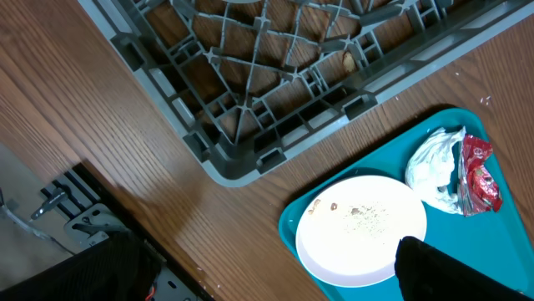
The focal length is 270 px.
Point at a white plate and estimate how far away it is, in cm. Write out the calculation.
Position in the image: (359, 238)
Endpoints: (318, 279), (400, 181)
Size in the image = sqrt((400 - 318)^2 + (279 - 181)^2) = 128 px
Actual size: about 18.6 cm
Distance = focal length * actual size / size in the image = 270 * 18.6 / 128 = 39.2 cm
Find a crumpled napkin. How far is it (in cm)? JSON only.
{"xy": [434, 163], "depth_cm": 34.6}
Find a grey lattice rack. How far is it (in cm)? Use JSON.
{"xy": [275, 75], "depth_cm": 32.0}
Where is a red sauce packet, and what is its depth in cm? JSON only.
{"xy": [476, 175], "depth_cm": 36.6}
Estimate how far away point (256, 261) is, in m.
0.414
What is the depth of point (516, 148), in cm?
37.6
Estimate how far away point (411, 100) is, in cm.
34.6
